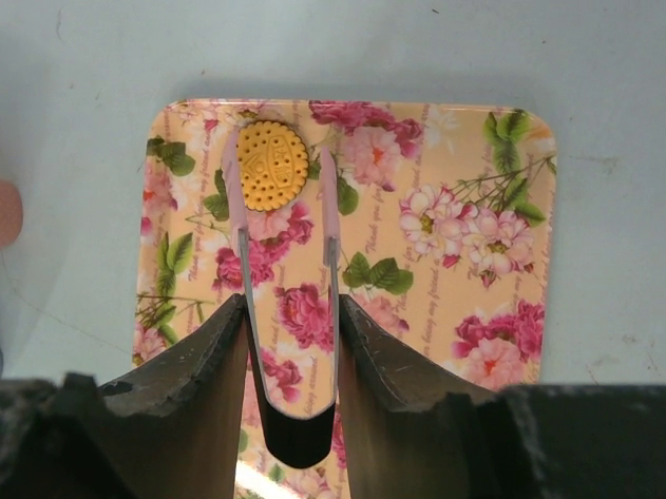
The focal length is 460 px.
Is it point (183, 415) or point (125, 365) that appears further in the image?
point (125, 365)

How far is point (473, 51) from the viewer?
0.812ft

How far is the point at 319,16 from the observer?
0.832ft

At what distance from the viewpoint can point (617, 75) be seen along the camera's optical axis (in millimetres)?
242

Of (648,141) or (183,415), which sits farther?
(648,141)

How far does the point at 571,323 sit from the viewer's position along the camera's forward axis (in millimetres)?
246

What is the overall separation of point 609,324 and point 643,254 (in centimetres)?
3.9

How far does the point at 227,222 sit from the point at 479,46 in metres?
0.166

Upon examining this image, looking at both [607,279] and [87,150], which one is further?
[87,150]

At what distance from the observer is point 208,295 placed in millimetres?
258

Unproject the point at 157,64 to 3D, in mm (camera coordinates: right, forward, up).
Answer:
(-105, 261, 110)

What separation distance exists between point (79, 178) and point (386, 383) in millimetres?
259

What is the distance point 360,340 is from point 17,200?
26.7cm

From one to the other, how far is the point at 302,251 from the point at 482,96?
12.6 cm

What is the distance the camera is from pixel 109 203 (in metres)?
0.265

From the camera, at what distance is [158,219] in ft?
0.833

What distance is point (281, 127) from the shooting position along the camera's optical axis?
249 mm

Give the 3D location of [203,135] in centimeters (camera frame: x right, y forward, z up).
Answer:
(-7.5, 25.5, 6.5)

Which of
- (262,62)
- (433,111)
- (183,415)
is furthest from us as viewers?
(262,62)

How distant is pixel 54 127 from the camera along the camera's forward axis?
0.267 metres

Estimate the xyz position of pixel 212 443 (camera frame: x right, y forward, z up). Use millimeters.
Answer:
(-24, 89, -39)

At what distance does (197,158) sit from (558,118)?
195mm

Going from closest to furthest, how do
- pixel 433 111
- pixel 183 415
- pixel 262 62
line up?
1. pixel 183 415
2. pixel 433 111
3. pixel 262 62
